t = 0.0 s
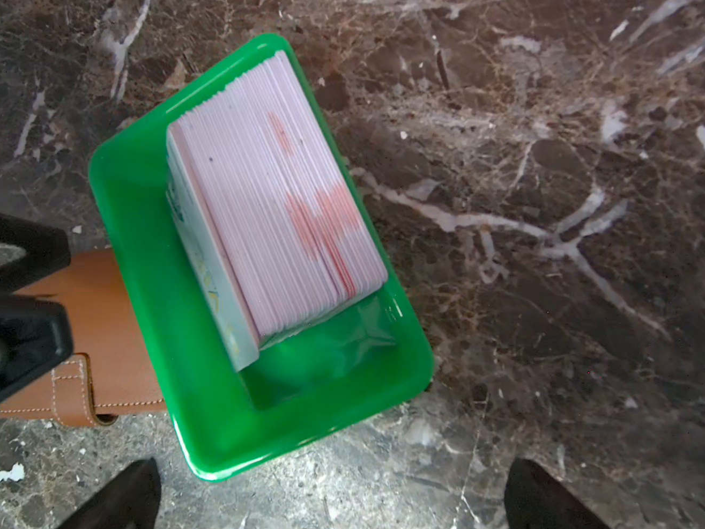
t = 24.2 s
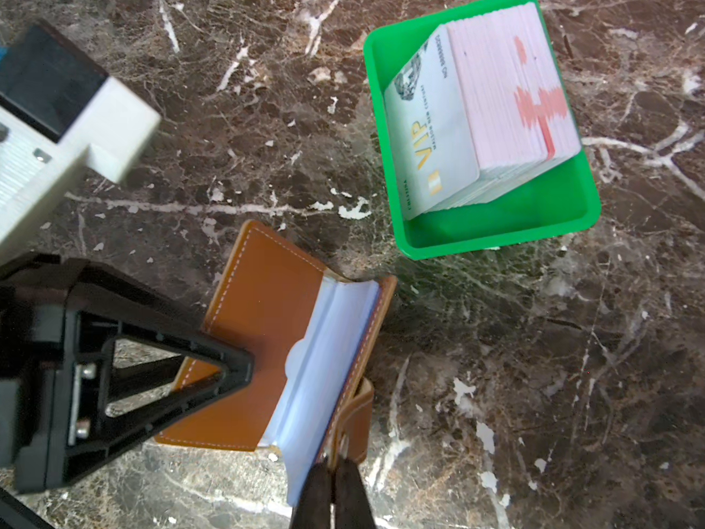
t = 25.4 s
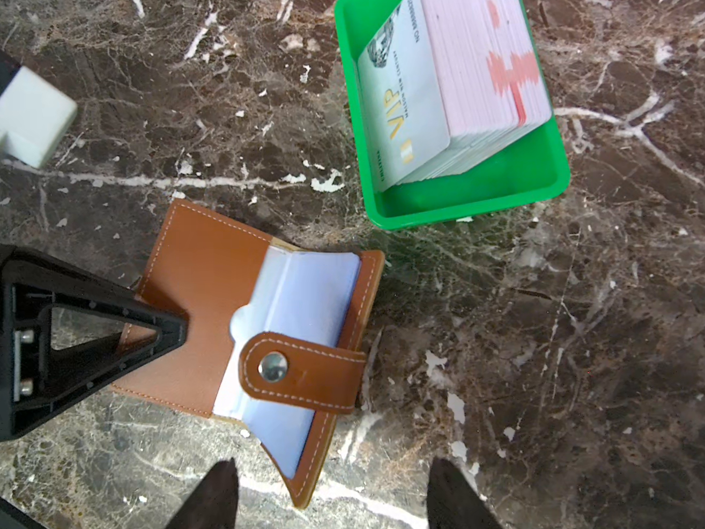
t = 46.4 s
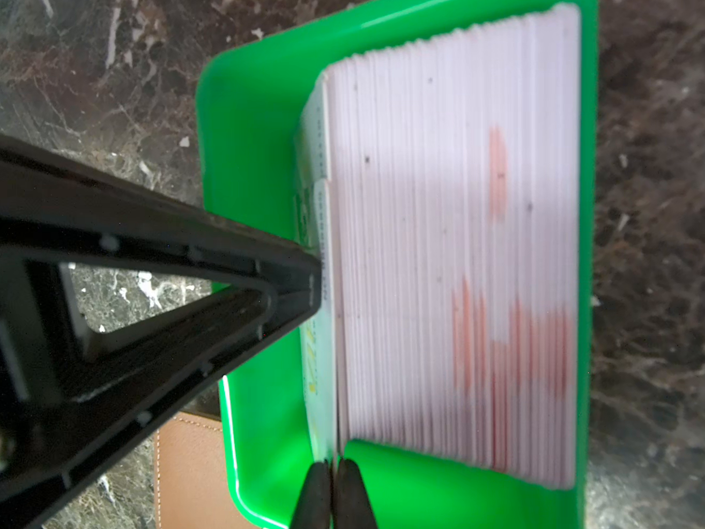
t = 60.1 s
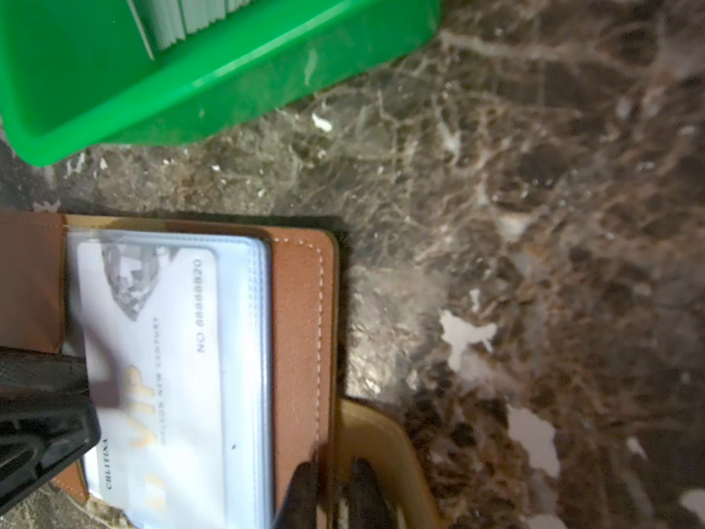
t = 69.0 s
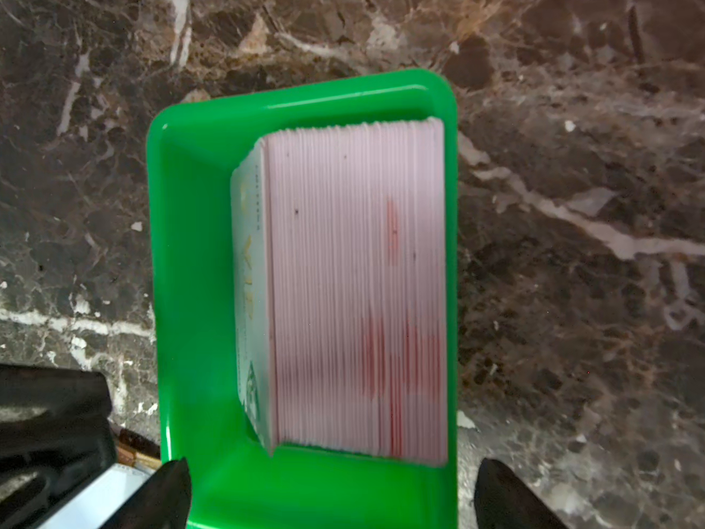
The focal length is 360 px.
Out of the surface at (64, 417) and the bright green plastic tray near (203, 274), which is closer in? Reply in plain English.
The surface at (64, 417), by the look of it.
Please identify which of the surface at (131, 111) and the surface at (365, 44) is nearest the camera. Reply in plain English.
Going with the surface at (365, 44).
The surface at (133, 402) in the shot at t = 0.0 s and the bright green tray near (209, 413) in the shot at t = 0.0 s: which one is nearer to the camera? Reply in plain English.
That would be the bright green tray near (209, 413) in the shot at t = 0.0 s.
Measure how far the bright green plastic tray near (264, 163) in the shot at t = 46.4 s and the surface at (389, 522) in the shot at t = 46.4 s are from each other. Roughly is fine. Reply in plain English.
Just about 11cm.
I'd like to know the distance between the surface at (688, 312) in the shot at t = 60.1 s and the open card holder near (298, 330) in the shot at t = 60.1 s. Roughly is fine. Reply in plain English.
Around 8cm.
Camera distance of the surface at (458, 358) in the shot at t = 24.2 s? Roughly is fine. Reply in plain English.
Roughly 21cm.
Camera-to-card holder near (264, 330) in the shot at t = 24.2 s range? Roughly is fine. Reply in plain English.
18cm from the camera.
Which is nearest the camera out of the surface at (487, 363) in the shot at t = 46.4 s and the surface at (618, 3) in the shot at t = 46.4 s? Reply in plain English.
The nearer one is the surface at (487, 363) in the shot at t = 46.4 s.
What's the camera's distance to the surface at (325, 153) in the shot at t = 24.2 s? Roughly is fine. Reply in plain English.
The depth is 25cm.
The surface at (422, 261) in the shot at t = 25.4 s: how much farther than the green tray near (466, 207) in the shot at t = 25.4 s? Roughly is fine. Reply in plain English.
4cm.
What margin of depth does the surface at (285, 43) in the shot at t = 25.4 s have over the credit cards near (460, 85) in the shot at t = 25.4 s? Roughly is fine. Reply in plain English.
Estimated 7cm.
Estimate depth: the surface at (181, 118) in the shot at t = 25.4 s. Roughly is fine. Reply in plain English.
The depth is 25cm.
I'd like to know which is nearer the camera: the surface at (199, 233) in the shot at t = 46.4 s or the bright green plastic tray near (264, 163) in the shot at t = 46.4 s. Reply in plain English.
The closer one is the surface at (199, 233) in the shot at t = 46.4 s.
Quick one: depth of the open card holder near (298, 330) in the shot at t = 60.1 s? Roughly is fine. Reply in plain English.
Roughly 9cm.
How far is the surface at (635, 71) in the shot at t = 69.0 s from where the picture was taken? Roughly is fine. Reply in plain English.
That's 12cm.
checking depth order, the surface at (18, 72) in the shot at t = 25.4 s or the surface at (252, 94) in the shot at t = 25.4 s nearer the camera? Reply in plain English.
The surface at (18, 72) in the shot at t = 25.4 s is nearer.
